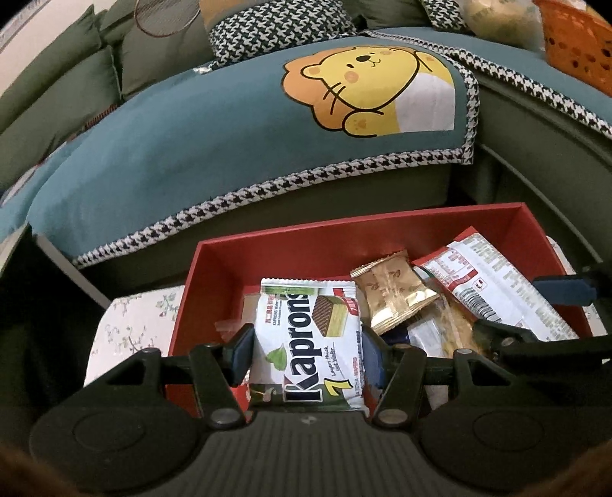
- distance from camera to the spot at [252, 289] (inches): 10.5
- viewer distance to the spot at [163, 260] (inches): 15.6
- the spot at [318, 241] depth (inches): 8.8
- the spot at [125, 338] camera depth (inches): 10.5
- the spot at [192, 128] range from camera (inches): 11.6
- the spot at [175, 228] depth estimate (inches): 13.9
